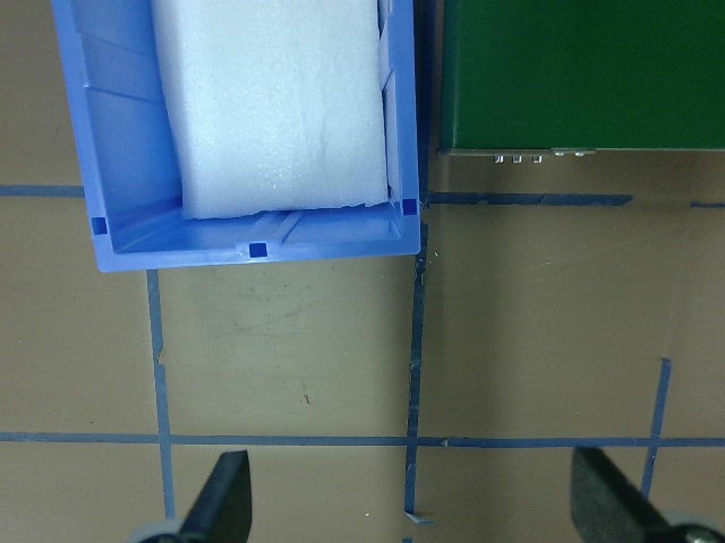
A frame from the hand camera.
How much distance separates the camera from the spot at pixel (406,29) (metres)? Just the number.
0.296
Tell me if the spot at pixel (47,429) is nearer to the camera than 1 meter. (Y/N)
Y.
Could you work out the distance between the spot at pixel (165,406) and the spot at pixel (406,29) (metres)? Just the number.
0.398
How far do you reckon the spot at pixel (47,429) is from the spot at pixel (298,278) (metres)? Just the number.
0.289
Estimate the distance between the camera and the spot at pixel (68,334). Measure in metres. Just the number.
0.484
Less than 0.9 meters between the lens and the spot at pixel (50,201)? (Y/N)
Y.
